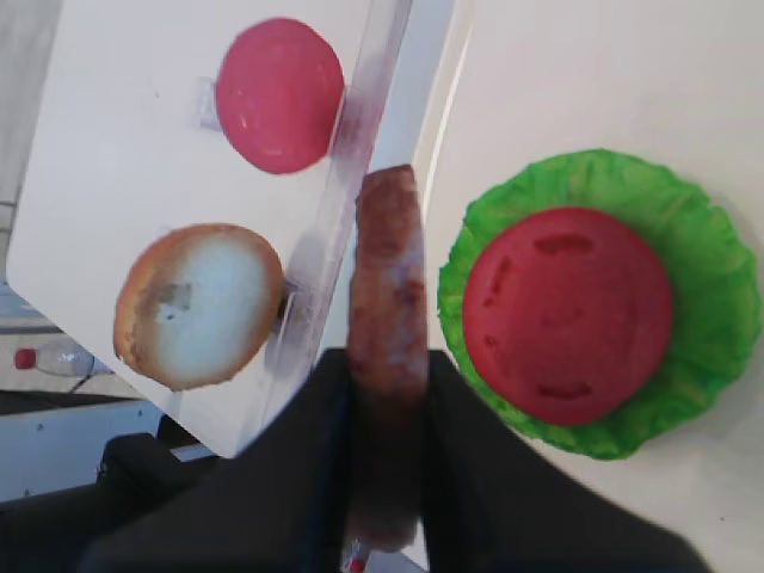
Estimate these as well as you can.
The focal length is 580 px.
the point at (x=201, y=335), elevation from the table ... 2.4 inches.
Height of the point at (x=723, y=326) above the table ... 0.9 inches.
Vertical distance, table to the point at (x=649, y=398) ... 1.0 inches.
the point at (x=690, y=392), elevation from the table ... 0.9 inches.
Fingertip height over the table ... 6.0 inches.
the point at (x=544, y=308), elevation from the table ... 1.2 inches.
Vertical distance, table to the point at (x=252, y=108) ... 2.6 inches.
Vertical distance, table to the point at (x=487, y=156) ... 0.0 inches.
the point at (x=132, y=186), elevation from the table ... 0.0 inches.
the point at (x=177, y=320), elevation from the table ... 3.0 inches.
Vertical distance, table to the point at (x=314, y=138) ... 1.0 inches.
